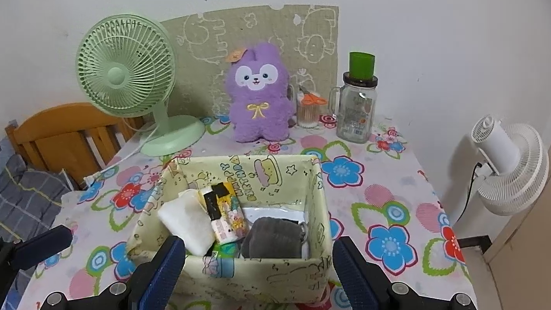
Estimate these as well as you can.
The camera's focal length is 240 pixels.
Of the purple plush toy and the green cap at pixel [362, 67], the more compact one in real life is the green cap.
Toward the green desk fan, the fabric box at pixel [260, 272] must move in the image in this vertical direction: up.
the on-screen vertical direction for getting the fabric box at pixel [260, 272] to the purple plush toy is up
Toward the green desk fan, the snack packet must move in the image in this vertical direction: up.
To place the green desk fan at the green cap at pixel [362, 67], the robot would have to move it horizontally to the right in the image.
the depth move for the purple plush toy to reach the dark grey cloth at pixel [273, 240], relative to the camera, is closer
